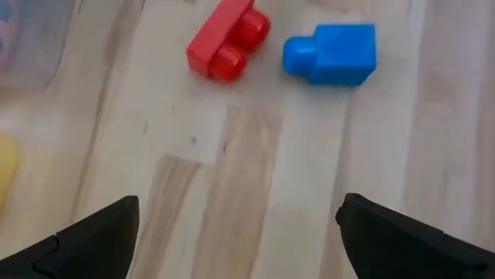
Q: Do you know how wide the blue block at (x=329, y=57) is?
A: 4.1 centimeters
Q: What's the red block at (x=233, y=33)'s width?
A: 4.0 centimeters
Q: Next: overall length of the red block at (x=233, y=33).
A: 6.1 centimeters
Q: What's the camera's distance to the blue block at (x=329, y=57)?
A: 20.5 centimeters
